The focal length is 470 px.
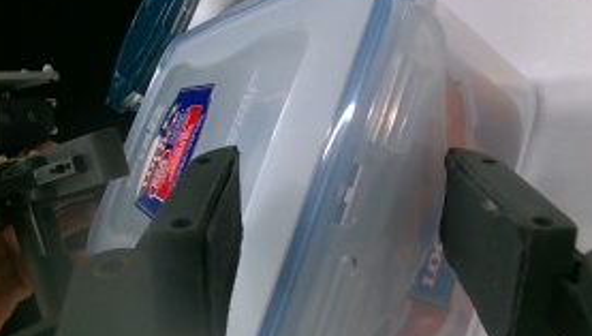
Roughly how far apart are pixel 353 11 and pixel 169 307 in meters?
0.075

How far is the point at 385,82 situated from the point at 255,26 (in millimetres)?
74

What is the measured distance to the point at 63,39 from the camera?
3.997 ft

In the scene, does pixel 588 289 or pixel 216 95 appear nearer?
pixel 588 289

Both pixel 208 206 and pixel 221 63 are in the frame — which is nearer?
pixel 208 206

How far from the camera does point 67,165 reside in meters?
0.213

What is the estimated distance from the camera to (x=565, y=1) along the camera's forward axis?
0.457 feet

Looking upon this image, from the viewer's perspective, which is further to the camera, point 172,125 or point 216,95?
point 172,125

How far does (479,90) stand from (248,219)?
7.0 cm

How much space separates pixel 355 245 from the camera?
0.308ft

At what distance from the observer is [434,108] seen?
10.1 cm

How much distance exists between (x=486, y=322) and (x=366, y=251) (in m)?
0.026

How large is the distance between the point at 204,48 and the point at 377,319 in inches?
5.23

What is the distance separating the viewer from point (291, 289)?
0.090 metres

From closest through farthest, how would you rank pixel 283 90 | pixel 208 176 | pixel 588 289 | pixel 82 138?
1. pixel 588 289
2. pixel 208 176
3. pixel 283 90
4. pixel 82 138

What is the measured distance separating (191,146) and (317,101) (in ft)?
0.226

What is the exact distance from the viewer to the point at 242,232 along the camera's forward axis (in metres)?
0.095

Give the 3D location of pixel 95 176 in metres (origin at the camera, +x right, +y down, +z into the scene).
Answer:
(-0.090, 0.004, 0.209)

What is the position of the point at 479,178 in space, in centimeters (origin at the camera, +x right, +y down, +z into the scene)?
(3.3, 0.2, 8.3)

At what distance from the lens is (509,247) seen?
0.071 metres

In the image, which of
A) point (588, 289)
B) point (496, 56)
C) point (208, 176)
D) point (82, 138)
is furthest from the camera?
point (82, 138)

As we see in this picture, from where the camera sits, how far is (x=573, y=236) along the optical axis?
0.067 metres

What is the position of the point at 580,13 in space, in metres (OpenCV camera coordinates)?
(0.084, -0.046, 0.134)
